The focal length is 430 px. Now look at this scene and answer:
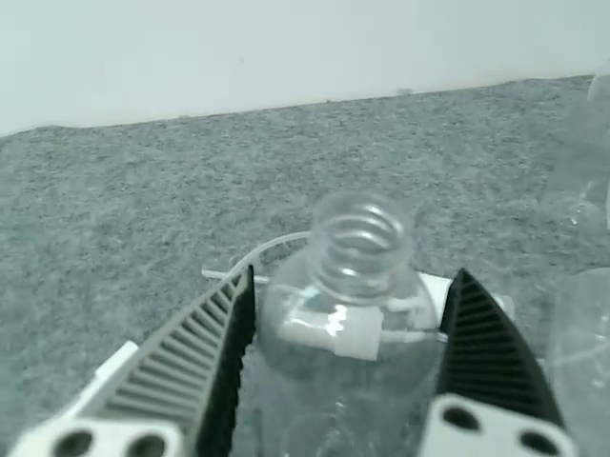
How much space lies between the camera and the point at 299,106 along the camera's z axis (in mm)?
406

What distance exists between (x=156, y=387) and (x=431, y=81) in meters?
0.39

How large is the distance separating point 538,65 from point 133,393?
0.45 metres

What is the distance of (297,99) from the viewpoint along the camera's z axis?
1.324ft

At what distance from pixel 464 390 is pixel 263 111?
354mm

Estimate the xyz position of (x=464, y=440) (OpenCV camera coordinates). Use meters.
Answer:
(0.026, 0.034, 0.068)

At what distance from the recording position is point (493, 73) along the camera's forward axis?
1.338 ft

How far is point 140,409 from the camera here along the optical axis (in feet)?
0.27

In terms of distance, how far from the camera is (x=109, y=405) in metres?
0.08

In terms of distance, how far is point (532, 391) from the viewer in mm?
79

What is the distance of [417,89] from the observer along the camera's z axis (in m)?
0.40

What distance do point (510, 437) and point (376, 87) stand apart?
379 mm

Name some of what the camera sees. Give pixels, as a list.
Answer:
- clear uncapped bottle (361, 237)

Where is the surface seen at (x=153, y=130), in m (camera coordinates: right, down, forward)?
(-0.131, -0.087, 0.399)

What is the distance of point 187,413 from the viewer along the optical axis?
8.3 centimetres
